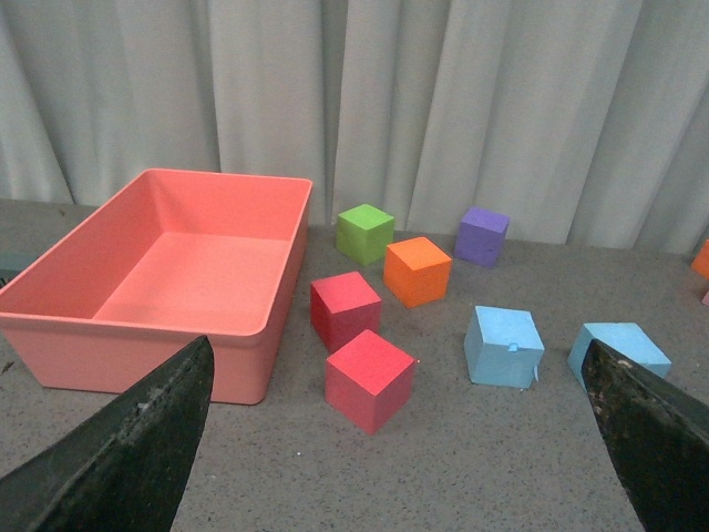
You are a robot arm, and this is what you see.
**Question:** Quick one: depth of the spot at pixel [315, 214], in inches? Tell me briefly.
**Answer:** Approximately 28.8 in.

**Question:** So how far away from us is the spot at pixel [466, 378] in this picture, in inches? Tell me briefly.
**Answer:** The camera is 18.4 in from the spot at pixel [466, 378].

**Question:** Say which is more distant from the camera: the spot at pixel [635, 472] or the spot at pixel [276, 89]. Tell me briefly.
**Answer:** Probably the spot at pixel [276, 89].

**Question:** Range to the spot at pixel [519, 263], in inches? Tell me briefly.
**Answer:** 26.4 in.

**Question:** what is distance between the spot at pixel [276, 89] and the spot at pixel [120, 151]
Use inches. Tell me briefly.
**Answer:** Close to 11.4 in.

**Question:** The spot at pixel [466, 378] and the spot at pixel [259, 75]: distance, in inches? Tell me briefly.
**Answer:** Roughly 19.3 in.

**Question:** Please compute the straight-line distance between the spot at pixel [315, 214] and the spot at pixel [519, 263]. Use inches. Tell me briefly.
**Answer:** Close to 13.0 in.

